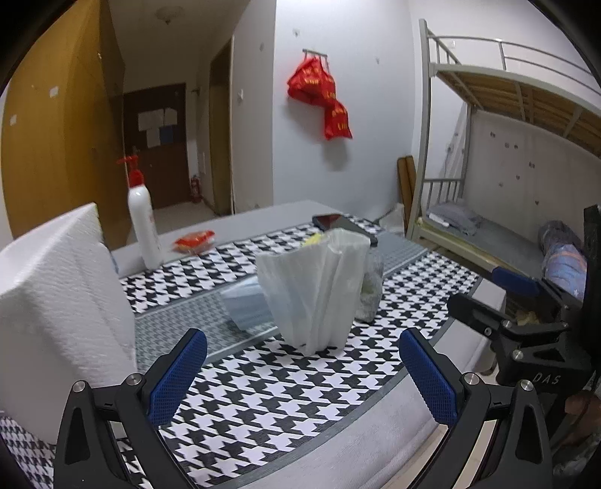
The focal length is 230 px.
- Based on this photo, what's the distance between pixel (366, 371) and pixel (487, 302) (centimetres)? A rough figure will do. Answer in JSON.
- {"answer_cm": 26}
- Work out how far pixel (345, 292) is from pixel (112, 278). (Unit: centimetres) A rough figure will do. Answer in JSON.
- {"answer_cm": 24}
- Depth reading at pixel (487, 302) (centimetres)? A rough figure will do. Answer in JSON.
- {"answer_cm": 28}
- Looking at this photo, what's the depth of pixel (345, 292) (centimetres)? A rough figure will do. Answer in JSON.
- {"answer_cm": 20}
